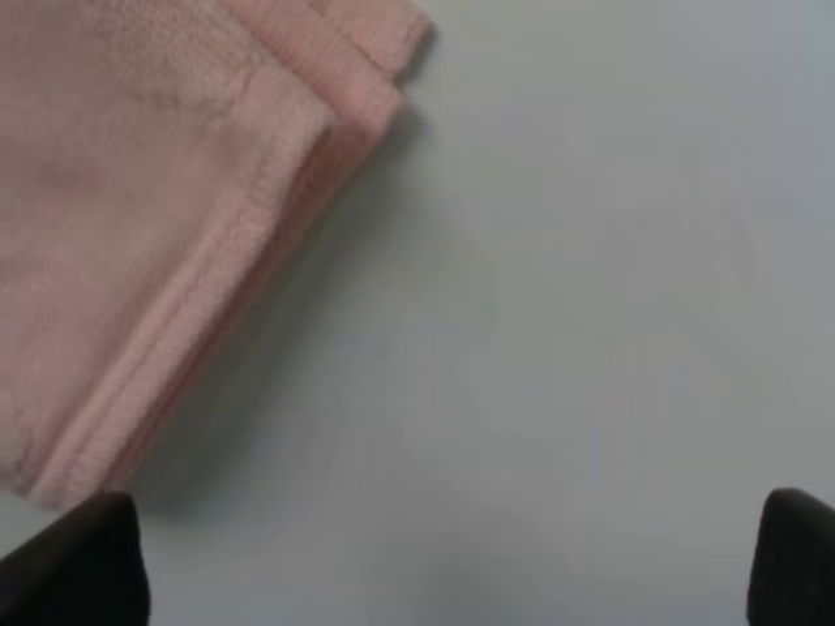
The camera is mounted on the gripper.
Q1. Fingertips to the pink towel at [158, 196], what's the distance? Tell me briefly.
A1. 0.084 m away.

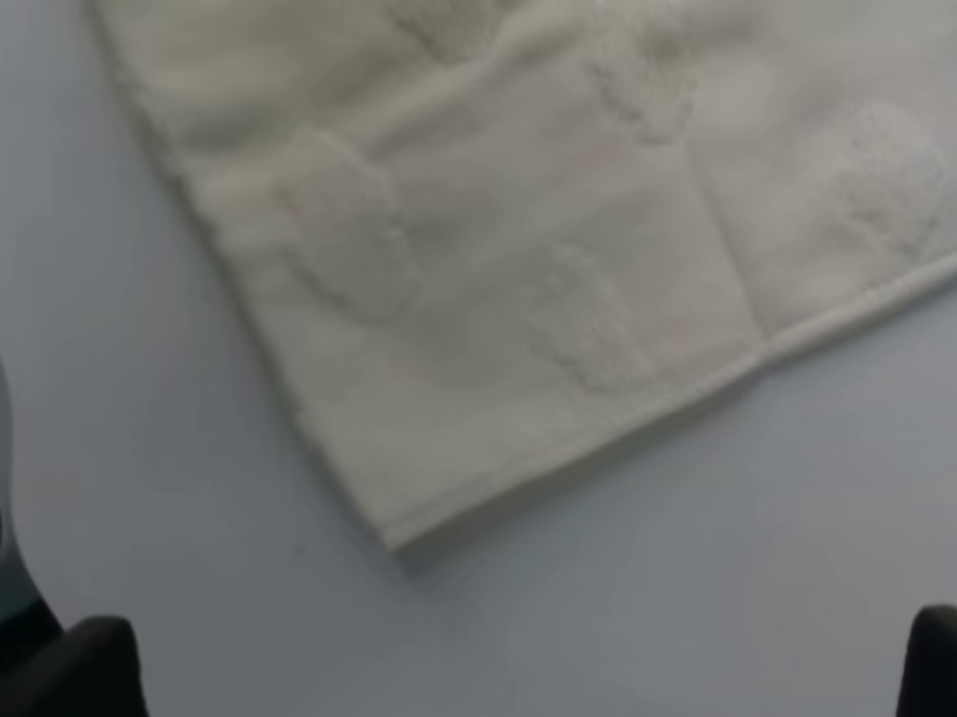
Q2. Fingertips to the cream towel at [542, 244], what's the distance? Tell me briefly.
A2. 0.154 m away.

